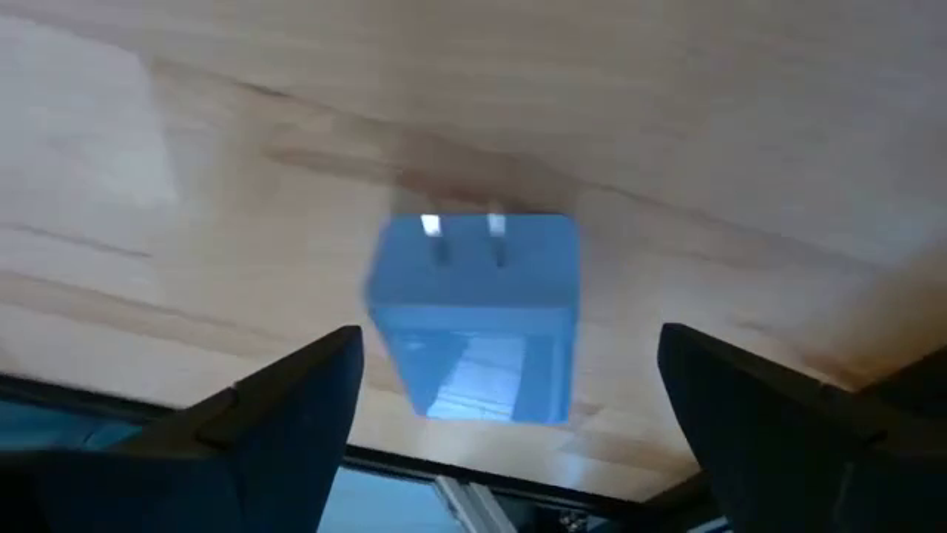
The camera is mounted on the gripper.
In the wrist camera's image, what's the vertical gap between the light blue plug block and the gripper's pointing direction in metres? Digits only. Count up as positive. +0.014
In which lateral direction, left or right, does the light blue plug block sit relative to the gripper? left
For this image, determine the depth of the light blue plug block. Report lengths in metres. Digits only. 0.103
